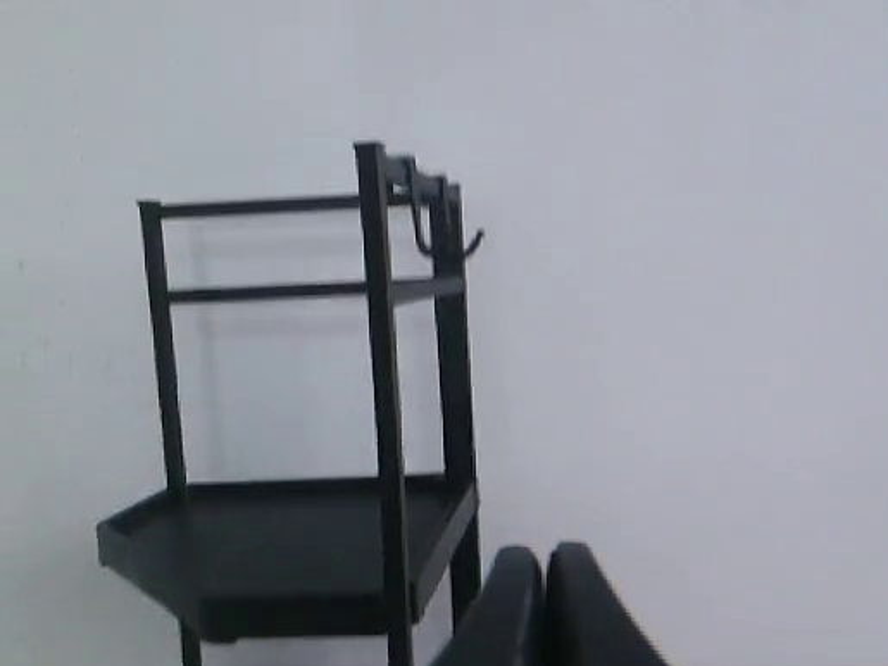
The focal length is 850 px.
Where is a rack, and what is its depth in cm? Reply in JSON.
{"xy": [338, 556], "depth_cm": 47.3}
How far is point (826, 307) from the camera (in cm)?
65.5
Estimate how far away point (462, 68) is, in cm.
63.3
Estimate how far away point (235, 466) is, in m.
0.687
